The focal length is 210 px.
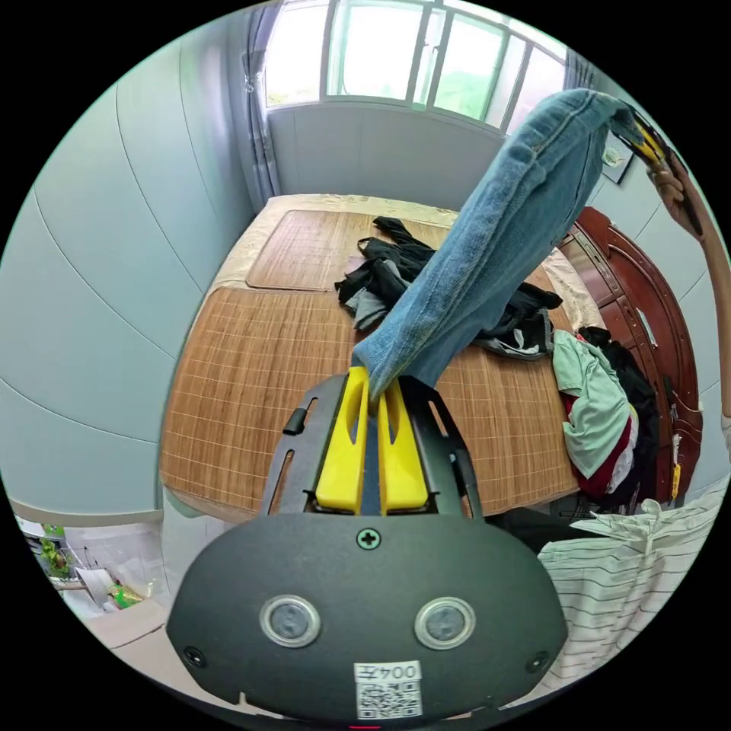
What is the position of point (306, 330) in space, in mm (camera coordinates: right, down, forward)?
(-302, -211, 1019)

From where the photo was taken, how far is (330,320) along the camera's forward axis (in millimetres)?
1050

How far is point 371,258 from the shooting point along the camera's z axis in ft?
3.82

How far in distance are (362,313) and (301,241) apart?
0.77 m

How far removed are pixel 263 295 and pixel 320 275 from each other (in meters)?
0.34

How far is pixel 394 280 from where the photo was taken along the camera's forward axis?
97.9 cm

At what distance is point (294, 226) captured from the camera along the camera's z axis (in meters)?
1.30

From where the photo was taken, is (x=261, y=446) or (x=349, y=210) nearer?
(x=261, y=446)

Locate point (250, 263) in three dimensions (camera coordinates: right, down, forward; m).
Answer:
(-0.745, -0.689, 1.134)

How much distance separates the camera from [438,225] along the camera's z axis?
161.9 centimetres

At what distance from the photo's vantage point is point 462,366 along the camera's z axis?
1.05 meters

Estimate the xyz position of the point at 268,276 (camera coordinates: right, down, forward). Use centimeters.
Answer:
(-58.8, -57.2, 111.4)

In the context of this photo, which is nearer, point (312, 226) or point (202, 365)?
point (202, 365)

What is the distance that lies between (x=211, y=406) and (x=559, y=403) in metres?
1.98

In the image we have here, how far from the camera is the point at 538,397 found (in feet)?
3.46

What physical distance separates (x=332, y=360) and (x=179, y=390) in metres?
0.79

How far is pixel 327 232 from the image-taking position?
1.31 metres

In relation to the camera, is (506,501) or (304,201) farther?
(304,201)

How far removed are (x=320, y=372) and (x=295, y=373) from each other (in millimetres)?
113

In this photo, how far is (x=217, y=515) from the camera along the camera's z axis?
28.06 inches

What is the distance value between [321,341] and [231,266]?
2.818ft
